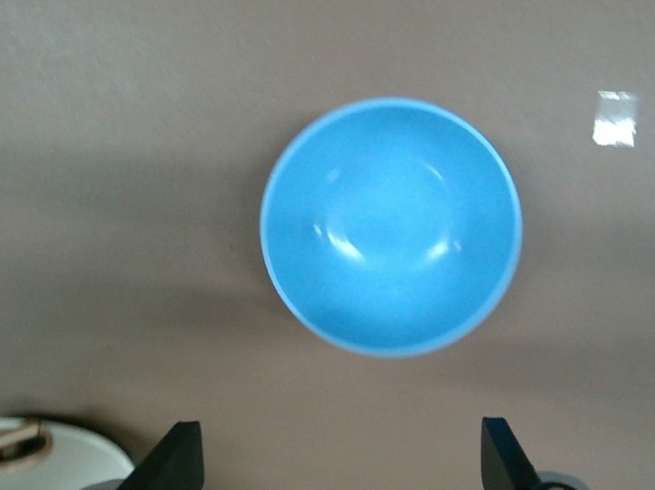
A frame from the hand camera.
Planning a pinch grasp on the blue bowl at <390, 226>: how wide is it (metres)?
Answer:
0.134 m
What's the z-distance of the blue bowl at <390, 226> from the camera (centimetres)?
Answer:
28.8 cm
